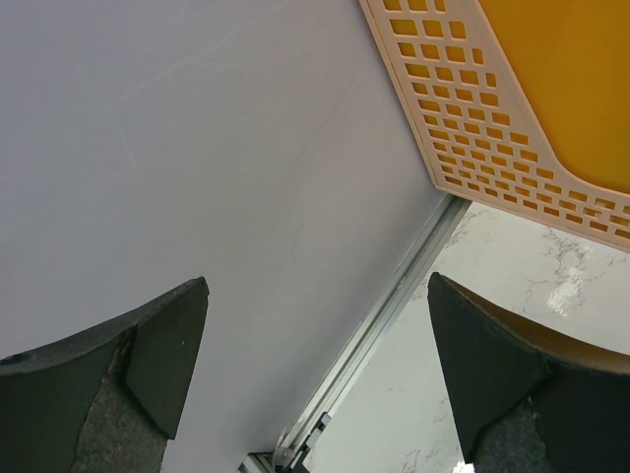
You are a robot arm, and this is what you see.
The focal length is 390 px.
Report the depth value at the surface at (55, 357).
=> 7.4 cm.
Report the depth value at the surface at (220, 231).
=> 28.5 cm.
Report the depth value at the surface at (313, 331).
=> 42.3 cm.
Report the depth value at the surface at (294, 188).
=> 32.0 cm.
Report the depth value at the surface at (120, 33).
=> 19.2 cm.
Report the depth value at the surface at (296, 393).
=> 45.3 cm.
